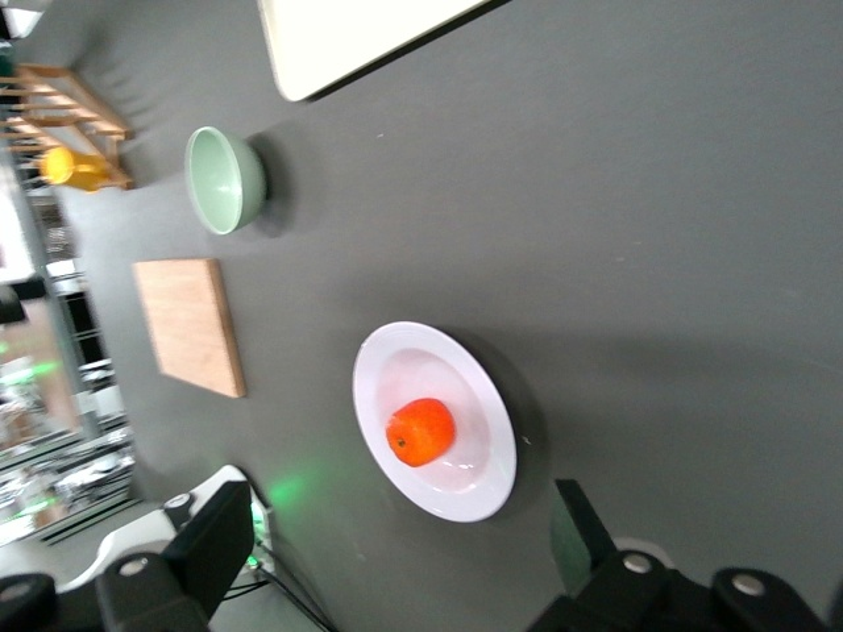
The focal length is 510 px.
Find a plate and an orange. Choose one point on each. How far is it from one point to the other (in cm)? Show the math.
Plate: at (408, 361), depth ≈ 54.4 cm
Orange: at (419, 428), depth ≈ 51.3 cm
Gap across the image ≈ 6.6 cm
Depth gap = 54.4 - 51.3 = 3.1 cm
Total distance = √(gap across the image² + depth gap²) = √(6.6² + 3.1²) = 7.3 cm
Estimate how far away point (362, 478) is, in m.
0.69
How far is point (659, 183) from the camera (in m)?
0.35
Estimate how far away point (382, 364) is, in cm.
55.9
